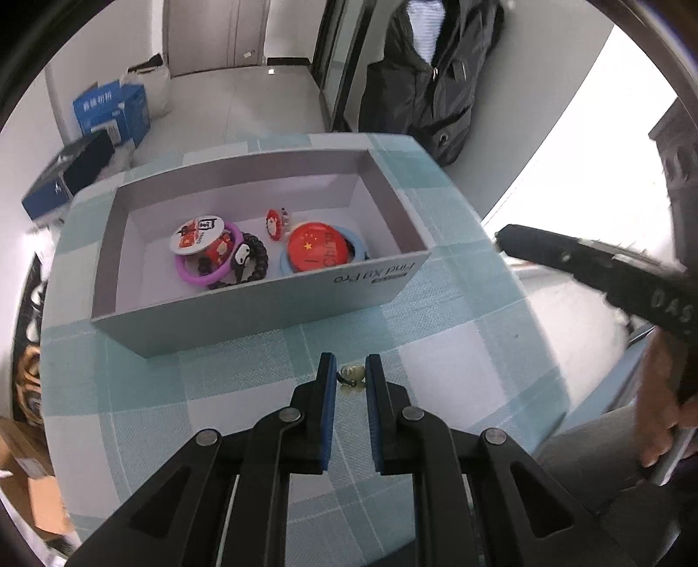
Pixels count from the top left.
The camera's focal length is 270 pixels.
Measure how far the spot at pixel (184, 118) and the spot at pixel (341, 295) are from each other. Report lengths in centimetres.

Measured point to point, the spot at pixel (184, 118) and the spot at pixel (341, 295) are 146.0 cm apart.

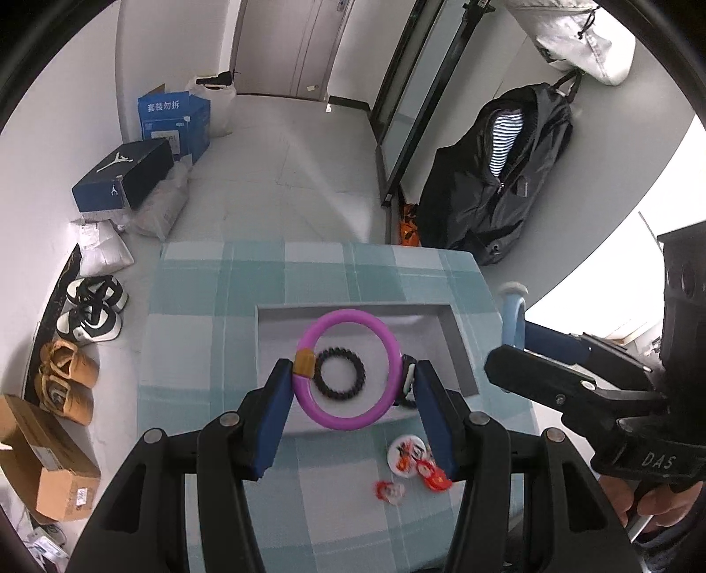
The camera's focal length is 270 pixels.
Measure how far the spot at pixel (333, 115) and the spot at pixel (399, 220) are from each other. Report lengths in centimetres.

Measured point to point, the spot at pixel (333, 115) and the spot at pixel (399, 220) are 132.9 cm apart.

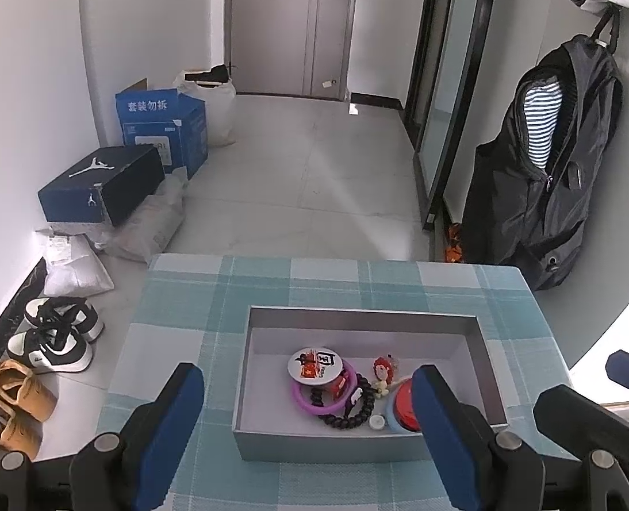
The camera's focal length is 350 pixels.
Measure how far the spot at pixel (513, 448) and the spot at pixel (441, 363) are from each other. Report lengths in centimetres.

Measured point to point, the spot at pixel (513, 448) and the spot at pixel (441, 363) are 23.9 cm apart.

